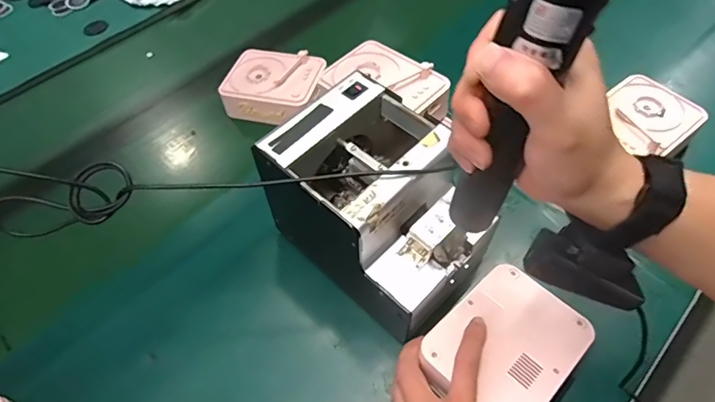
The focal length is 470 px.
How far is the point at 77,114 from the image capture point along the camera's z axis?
0.784 meters

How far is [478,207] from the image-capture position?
0.332 metres

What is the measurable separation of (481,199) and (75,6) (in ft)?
2.732

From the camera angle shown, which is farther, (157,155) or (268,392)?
(157,155)

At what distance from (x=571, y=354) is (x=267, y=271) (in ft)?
0.942

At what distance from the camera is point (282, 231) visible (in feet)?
1.632

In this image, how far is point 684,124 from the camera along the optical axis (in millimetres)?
516

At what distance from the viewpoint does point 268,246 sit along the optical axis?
0.492 meters

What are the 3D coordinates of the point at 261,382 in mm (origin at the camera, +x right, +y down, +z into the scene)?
(-87, 165, 429)

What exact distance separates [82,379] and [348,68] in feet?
1.338

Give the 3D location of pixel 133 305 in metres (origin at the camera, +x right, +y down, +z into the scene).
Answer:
(-0.228, 0.107, 0.481)

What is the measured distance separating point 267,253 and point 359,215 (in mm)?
175

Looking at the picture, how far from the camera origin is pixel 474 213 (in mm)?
336

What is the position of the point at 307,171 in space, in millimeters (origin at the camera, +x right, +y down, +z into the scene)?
(-43, -26, 408)

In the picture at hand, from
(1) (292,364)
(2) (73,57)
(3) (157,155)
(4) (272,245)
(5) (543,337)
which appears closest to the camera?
(5) (543,337)

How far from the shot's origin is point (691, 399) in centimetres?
109.6

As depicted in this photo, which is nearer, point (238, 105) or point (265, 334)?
point (265, 334)

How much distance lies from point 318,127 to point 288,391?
0.237m

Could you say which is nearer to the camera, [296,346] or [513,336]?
[513,336]

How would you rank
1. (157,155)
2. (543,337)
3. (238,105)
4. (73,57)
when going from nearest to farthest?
1. (543,337)
2. (238,105)
3. (157,155)
4. (73,57)

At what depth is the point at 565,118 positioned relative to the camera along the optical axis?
232 mm

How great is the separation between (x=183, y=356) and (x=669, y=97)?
1.940ft

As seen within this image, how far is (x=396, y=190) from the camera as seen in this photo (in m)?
0.365
